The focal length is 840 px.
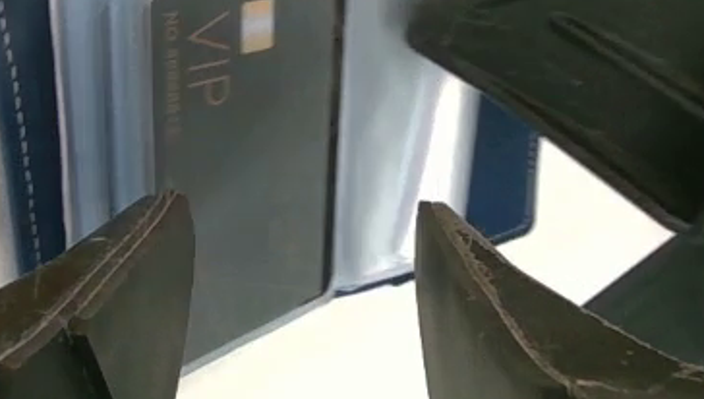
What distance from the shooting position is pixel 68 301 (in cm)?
9.4

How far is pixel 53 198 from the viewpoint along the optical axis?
0.570ft

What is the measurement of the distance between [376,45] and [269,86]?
3.7cm

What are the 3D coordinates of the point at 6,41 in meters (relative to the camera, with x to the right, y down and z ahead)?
(-0.066, -0.030, 0.156)

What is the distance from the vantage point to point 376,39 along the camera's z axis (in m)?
0.208

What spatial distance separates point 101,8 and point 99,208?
4.1 centimetres

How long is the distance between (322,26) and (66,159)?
6.5cm

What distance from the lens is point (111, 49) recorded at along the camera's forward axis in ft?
0.535

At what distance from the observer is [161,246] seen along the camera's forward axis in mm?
122

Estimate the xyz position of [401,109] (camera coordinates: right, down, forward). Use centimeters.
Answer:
(1.3, -2.4, 22.2)

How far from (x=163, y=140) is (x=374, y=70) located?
63mm

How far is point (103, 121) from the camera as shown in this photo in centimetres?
16.7

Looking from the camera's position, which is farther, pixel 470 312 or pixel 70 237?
pixel 70 237

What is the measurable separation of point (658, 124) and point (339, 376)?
121mm

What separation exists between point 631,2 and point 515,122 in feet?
0.258

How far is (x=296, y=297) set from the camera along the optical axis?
224 millimetres

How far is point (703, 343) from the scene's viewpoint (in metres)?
0.398

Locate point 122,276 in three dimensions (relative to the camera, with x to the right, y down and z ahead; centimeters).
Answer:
(-2.8, 0.9, 10.3)

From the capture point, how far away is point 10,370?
0.241 ft
